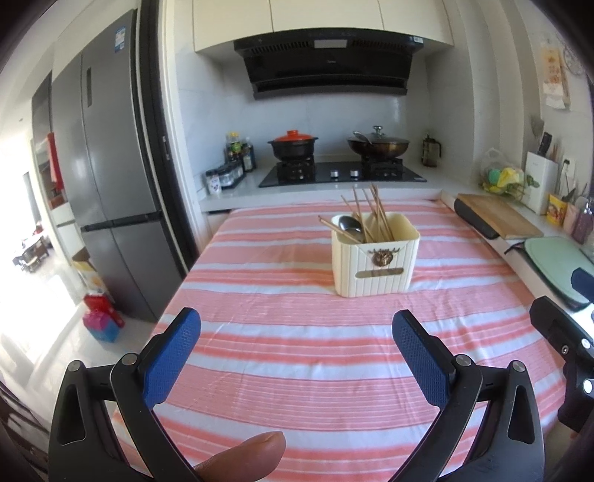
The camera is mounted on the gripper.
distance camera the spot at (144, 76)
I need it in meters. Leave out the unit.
0.552
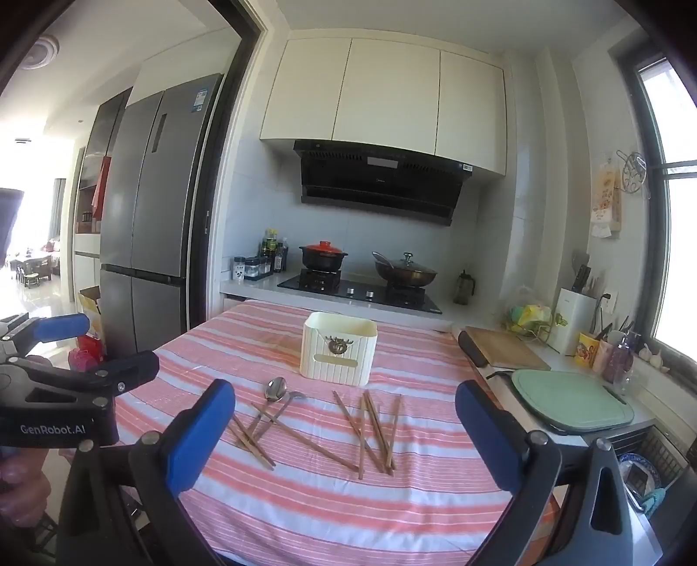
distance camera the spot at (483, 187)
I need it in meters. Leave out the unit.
1.125
